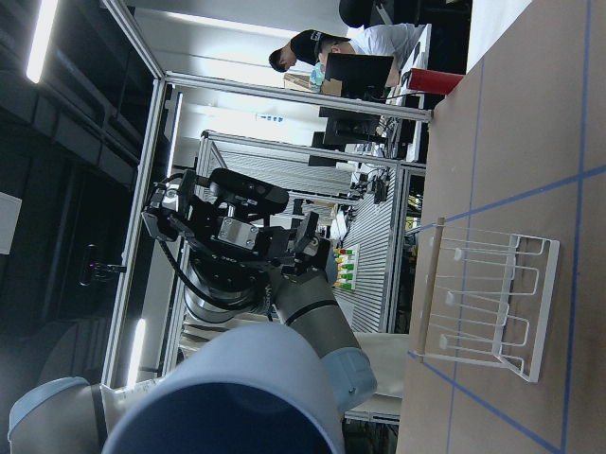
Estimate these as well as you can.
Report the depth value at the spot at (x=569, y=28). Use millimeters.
724 millimeters.
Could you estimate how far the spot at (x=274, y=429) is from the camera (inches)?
9.1 inches.
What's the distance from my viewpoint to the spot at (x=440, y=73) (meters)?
1.304 meters.
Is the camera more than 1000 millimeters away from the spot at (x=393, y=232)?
Yes.
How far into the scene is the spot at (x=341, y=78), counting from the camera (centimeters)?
214.9 centimeters.
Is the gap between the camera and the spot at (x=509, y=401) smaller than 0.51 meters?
No.
